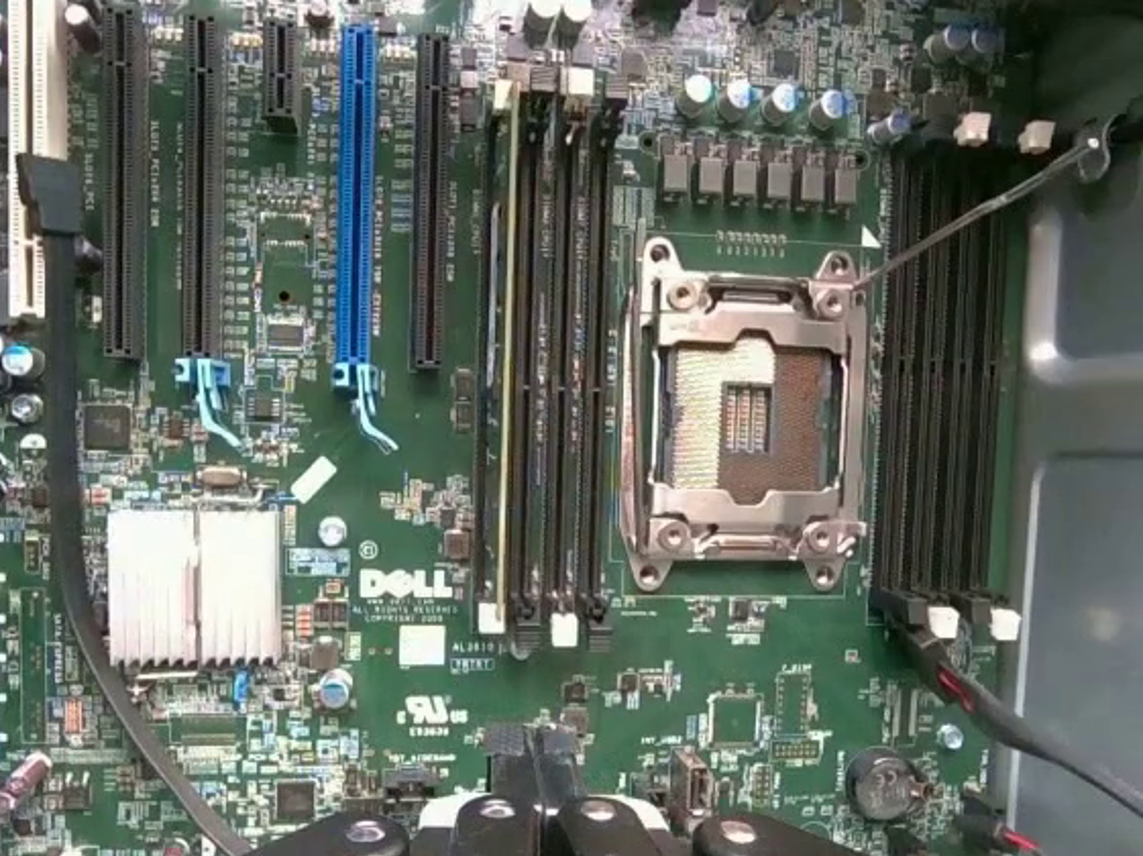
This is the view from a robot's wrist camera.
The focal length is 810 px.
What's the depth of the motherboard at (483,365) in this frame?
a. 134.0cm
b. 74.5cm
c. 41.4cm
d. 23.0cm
d
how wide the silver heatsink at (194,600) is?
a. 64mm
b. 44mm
b
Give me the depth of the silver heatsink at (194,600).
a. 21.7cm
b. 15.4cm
a
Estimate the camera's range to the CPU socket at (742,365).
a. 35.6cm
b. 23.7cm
b
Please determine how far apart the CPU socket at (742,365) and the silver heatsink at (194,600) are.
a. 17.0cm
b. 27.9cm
a
